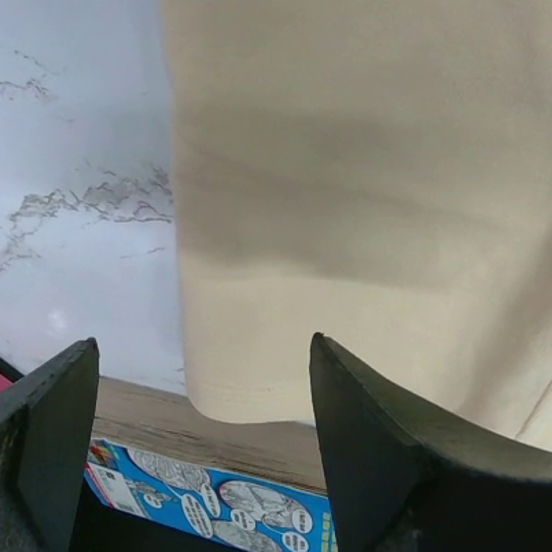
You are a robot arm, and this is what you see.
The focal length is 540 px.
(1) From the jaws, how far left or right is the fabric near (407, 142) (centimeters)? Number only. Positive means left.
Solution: -5.1
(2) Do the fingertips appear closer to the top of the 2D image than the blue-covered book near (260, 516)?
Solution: yes
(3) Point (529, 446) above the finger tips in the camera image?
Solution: no
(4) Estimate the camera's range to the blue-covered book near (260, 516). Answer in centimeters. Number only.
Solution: 27.7
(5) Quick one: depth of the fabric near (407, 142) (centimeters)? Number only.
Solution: 13.4
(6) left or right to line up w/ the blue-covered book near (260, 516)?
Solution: right
